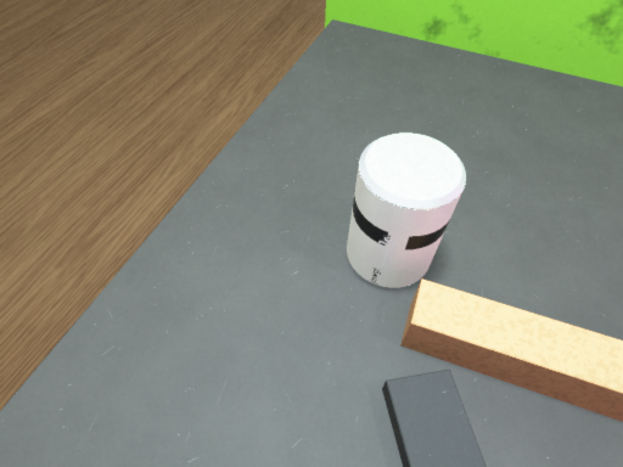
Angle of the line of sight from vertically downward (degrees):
37 degrees
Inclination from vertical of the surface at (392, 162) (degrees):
90 degrees
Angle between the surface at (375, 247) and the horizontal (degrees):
90 degrees
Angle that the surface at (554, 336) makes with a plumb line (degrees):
90 degrees
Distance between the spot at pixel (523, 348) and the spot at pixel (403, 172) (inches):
5.7 in
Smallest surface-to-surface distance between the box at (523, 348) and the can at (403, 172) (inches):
0.6 in
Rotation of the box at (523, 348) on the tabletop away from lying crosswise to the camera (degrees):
20 degrees
